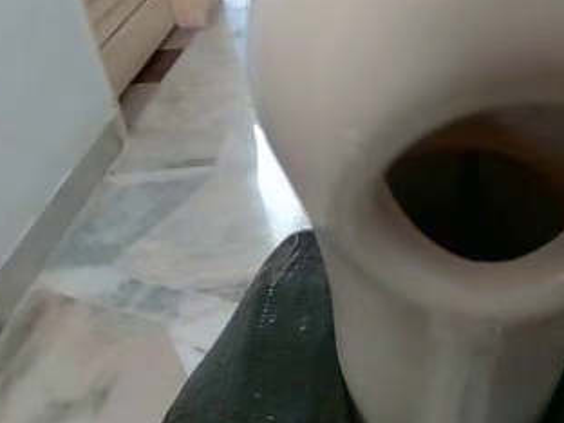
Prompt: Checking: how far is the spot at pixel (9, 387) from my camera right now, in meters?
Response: 1.098 m

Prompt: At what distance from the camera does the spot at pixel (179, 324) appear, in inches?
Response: 44.9 in

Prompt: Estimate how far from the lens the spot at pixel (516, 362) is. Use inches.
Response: 2.2 in

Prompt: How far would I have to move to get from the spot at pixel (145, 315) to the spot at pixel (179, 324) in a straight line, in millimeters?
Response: 64 mm

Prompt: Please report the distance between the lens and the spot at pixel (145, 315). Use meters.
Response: 1.170 m

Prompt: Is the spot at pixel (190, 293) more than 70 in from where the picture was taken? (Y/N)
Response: N

